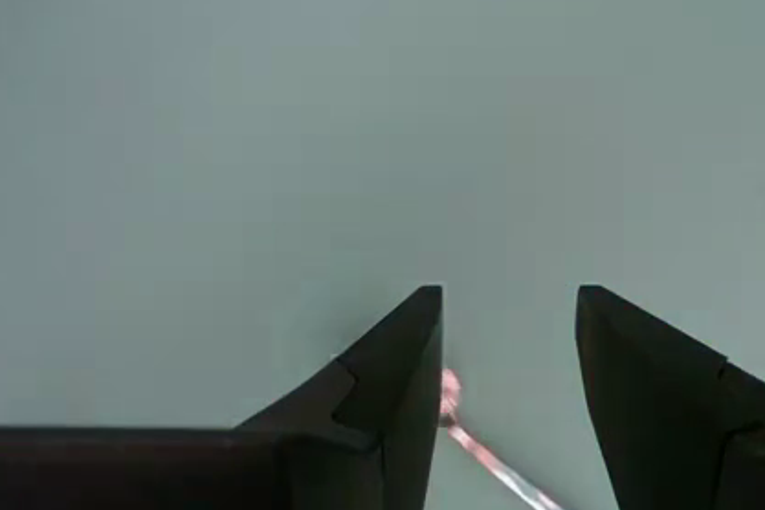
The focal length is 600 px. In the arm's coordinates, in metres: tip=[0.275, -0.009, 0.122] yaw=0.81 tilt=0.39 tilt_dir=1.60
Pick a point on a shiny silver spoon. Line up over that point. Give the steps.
Shiny silver spoon: at (540, 501)
Spot straight below the gripper: (388, 229)
Gap right in the image ≈ 0.068 m
Gap up in the image ≈ -0.127 m
Image right, in the arm's axes = (cos(yaw), sin(yaw)) = (cos(0.81), sin(0.81)) = (0.689, 0.724)
Image up, in the arm's axes = (-sin(yaw), cos(yaw)) = (-0.724, 0.689)
Move = gap right * image right + gap up * image up = 0.068 * (0.689, 0.724) + (-0.127) * (-0.724, 0.689) = (0.139, -0.038) m
Target = tip + move = (0.275, -0.009) + (0.139, -0.038) = (0.414, -0.047) m
Length of the move = sqrt(0.139^2 + (-0.038)^2) = 0.144 m
Lined up to begin with (within 0.02 m)? 0.144 >= 0.02, so no
